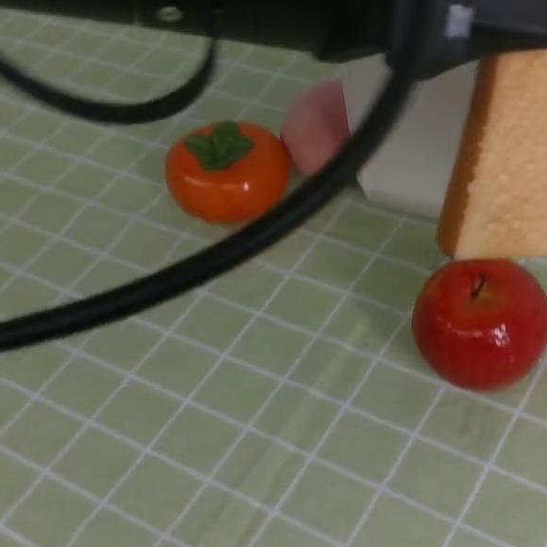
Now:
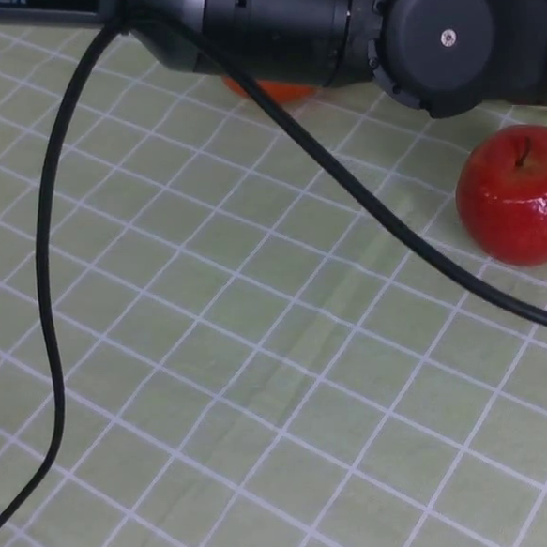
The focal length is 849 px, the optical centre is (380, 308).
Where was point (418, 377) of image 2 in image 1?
[375, 509]
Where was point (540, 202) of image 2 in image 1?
[497, 334]
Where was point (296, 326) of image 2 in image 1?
[249, 455]
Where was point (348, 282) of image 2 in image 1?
[303, 408]
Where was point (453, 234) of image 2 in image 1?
[410, 357]
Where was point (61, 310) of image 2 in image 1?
[3, 443]
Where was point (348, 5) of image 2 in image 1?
moved
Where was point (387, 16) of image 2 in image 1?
moved
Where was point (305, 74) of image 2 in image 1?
moved
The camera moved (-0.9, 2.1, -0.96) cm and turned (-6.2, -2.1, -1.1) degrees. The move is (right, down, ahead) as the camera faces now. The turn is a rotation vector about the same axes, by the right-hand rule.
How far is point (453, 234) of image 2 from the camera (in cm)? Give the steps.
Same point in image 1: (410, 357)
Lens distortion: small
Without the rotation = (410, 357) rotated by (6.2, 2.1, 1.1) degrees = (441, 266)
Parallax in y = 266 − 234 = 32 px
Pixels from centre = 266 − 308 = -42 px
Depth = (focal length × move down − pixels from centre × move ahead) / parallax = (849 × 2.1 − (-42) × (-0.96)) / 32 = (1782.9 − 40.32) / 32 = 1742.58 / 32 = 54.5 cm
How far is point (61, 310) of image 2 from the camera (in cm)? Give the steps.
Same point in image 1: (3, 443)
Lens distortion: small
Without the rotation = (3, 443) rotated by (6.2, 2.1, 1.1) degrees = (42, 342)
Parallax in y = 342 − 310 = 32 px
Pixels from centre = 342 − 308 = 34 px
Depth = (focal length × move down − pixels from centre × move ahead) / parallax = (849 × 2.1 − 34 × (-0.96)) / 32 = (1782.9 − (-32.64)) / 32 = 1815.54 / 32 = 56.7 cm
